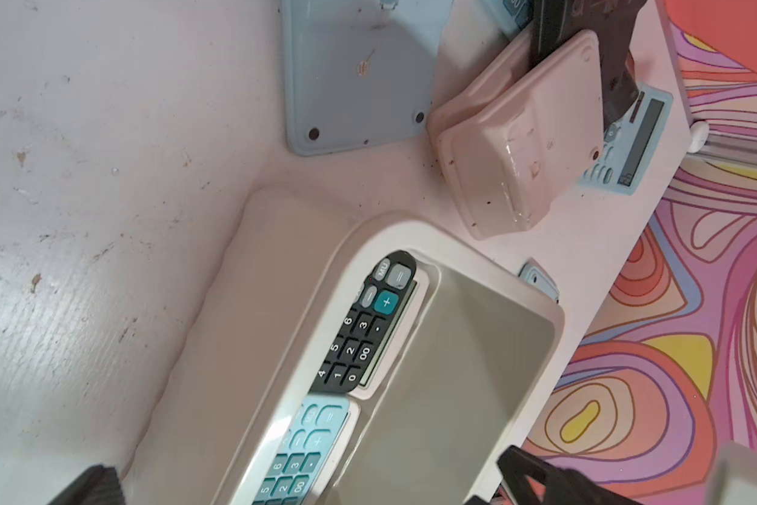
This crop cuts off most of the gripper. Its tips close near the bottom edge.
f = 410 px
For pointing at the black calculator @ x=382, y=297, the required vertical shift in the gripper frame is down.
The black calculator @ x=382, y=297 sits 31.2 centimetres from the camera.
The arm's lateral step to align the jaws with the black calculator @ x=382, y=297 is 2.1 centimetres right.
